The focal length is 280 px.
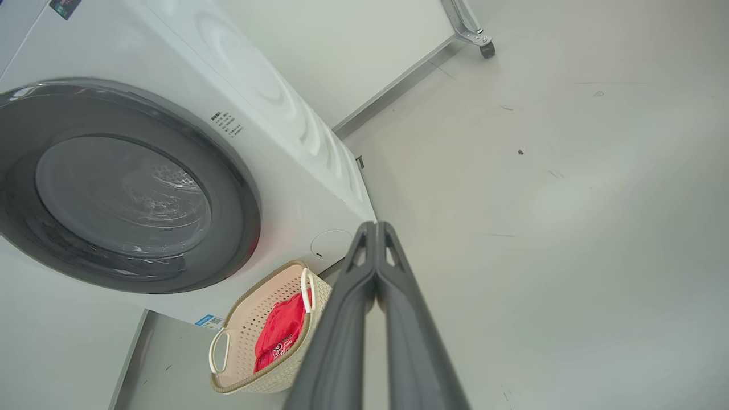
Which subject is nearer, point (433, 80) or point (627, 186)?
point (627, 186)

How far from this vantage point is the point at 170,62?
15.26 inches

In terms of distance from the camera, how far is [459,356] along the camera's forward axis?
18.35 inches

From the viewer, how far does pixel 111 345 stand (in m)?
1.029

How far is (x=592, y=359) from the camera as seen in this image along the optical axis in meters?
0.362

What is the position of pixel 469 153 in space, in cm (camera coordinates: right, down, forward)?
(26.9, -18.6, 70.4)

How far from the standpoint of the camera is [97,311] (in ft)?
3.448

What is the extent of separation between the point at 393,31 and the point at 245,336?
103.8 centimetres

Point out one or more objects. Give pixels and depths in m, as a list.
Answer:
- door (239,193): 0.491 m
- basket (256,378): 0.521 m

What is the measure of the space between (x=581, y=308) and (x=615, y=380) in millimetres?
98

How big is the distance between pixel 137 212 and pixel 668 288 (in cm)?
86.7

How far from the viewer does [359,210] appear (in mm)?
684

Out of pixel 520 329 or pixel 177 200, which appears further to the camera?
pixel 177 200

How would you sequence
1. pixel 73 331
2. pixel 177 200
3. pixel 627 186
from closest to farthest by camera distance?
pixel 627 186 < pixel 177 200 < pixel 73 331

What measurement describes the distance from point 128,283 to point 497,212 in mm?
762

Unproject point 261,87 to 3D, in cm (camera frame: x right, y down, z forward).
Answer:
(-21.7, -29.7, 59.6)

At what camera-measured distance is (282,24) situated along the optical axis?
86.1 cm

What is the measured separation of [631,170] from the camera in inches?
17.67
